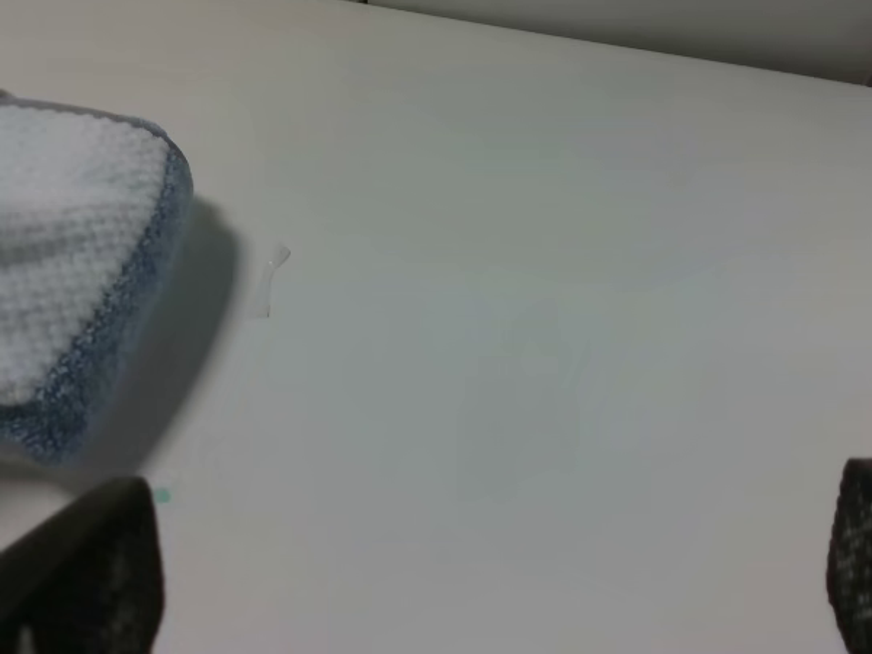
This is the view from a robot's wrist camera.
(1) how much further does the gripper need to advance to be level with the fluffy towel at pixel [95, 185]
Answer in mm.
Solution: 303 mm.
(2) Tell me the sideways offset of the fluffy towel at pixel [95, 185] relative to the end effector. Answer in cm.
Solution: 16.2 cm left.
